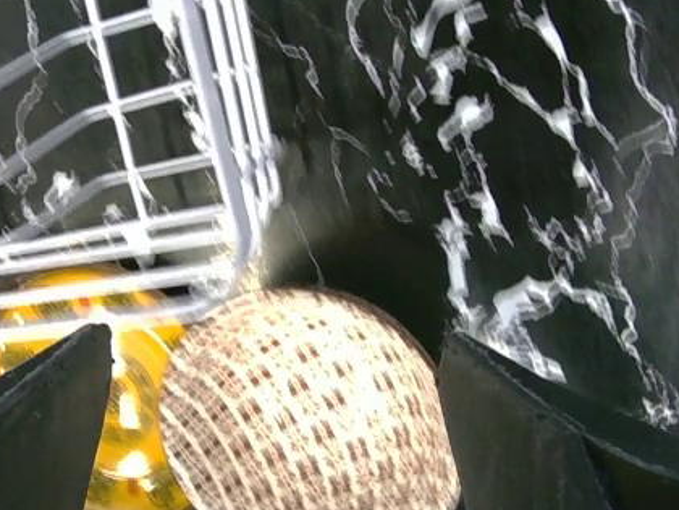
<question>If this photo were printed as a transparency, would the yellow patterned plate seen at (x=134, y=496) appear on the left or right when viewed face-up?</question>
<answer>left</answer>
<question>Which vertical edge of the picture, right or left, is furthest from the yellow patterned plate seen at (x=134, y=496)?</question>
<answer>right</answer>
